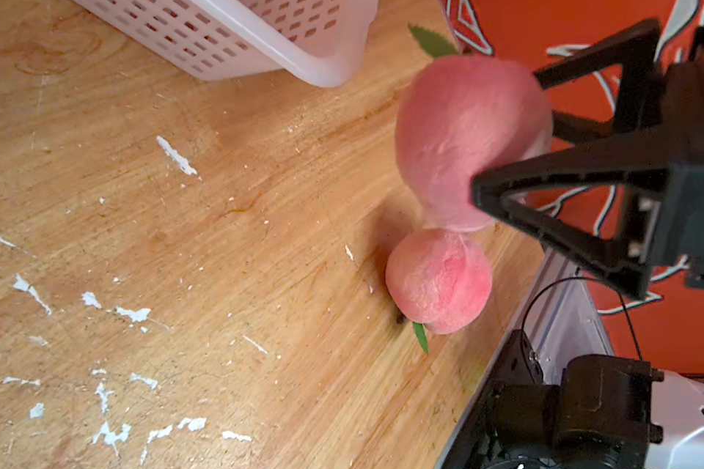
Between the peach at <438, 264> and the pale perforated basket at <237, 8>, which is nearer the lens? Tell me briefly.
Going with the pale perforated basket.

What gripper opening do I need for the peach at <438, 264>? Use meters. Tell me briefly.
Maybe 0.078 m.

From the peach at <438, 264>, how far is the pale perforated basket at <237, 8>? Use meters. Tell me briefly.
It comes to 0.208 m.

